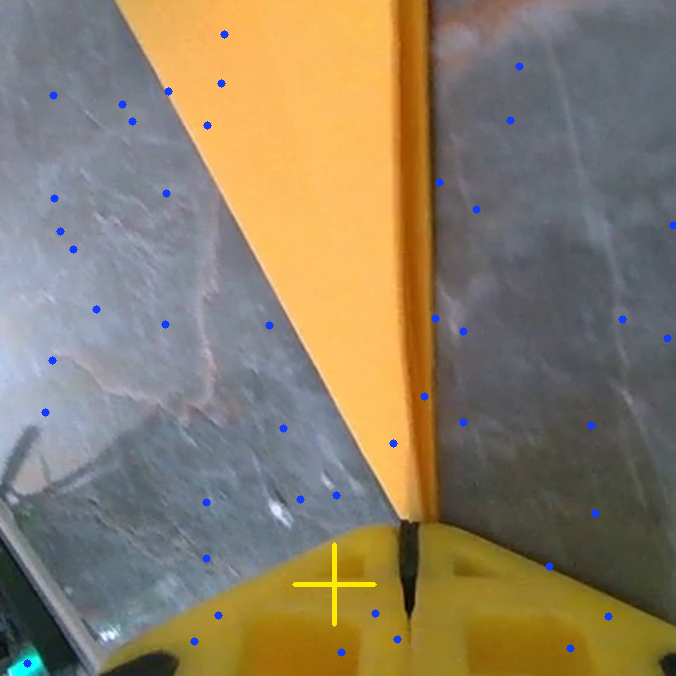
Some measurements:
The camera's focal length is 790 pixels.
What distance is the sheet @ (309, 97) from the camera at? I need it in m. about 0.087 m
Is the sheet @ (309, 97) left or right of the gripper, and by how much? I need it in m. 0.012 m to the left
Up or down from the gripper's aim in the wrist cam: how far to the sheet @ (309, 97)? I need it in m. 0.052 m up
